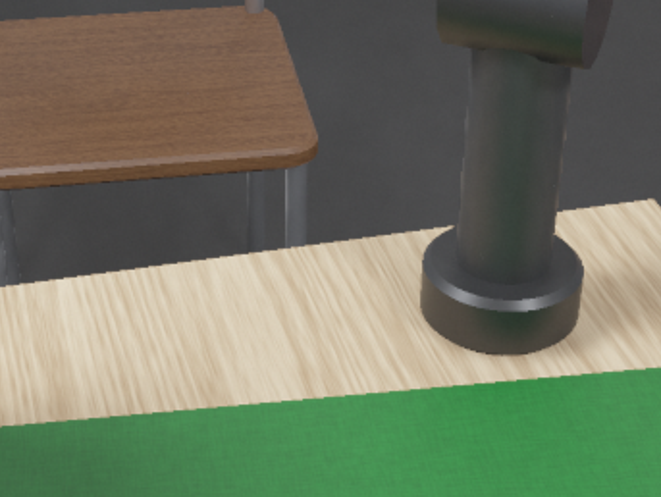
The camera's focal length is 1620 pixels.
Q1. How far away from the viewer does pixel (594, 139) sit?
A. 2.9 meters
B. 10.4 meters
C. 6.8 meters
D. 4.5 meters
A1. A

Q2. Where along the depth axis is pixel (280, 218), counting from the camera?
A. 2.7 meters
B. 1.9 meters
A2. A

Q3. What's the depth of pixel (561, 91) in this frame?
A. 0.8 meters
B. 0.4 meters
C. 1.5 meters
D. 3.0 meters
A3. A

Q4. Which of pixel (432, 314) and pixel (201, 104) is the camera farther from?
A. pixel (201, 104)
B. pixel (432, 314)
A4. A

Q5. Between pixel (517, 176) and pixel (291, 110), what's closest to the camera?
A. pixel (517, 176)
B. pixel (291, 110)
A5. A

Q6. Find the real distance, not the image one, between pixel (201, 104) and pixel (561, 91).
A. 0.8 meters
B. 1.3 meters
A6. B

